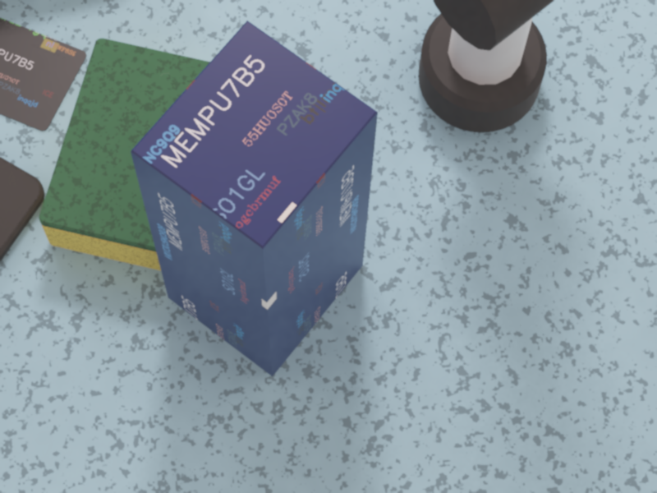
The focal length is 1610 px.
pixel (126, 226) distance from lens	84.0 centimeters
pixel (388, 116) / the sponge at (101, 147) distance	16.3 centimeters
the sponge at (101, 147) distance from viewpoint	85.5 centimeters
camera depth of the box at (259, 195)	67.2 centimeters
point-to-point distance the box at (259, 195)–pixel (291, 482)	21.4 centimeters
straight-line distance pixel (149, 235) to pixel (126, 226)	1.3 centimeters
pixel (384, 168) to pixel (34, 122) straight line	19.7 centimeters
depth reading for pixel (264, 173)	67.6 centimeters
